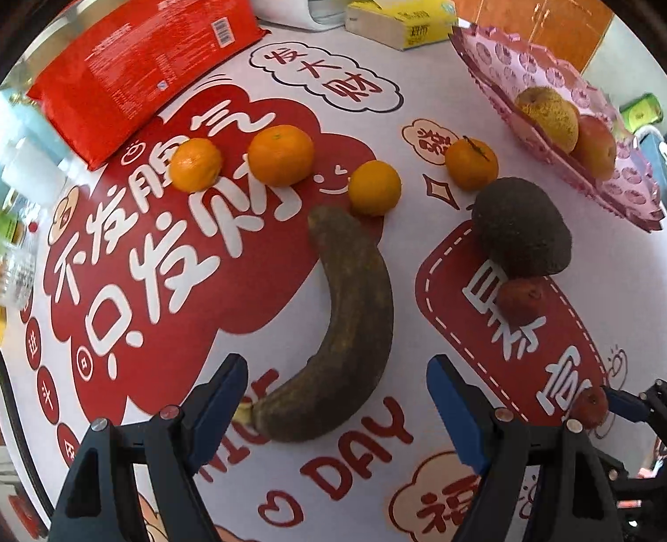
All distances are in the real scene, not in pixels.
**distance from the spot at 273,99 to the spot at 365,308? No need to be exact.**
9 inches

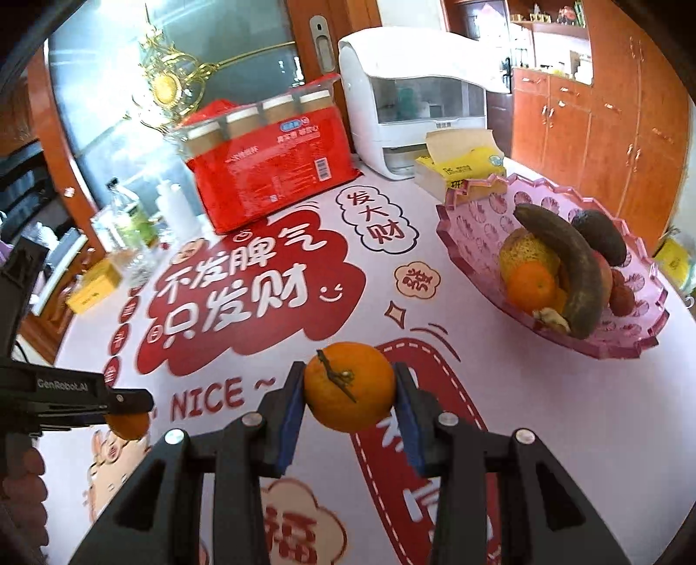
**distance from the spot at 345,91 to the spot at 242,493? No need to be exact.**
22 inches

